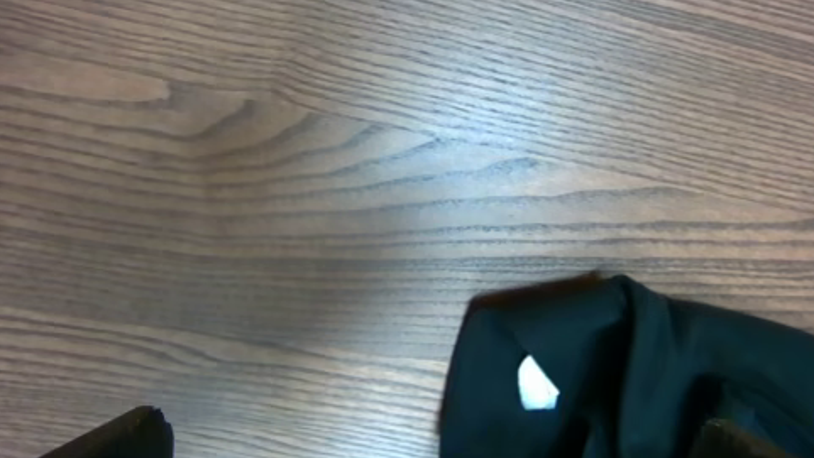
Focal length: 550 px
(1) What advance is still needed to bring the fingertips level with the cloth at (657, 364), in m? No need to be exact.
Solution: 0.18 metres
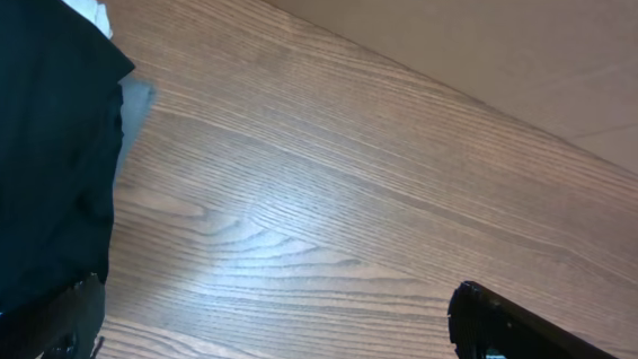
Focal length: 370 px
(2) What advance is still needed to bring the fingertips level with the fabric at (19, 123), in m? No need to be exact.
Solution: 0.13 metres
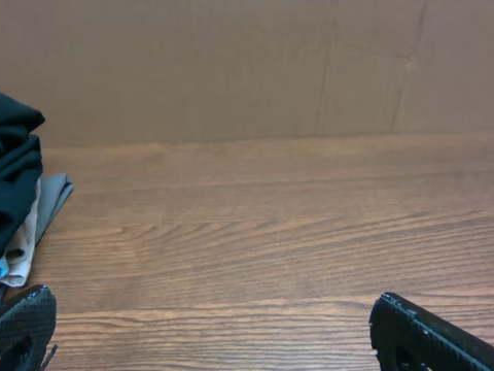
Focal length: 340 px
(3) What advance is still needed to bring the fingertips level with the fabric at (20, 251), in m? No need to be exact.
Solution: 0.19 metres
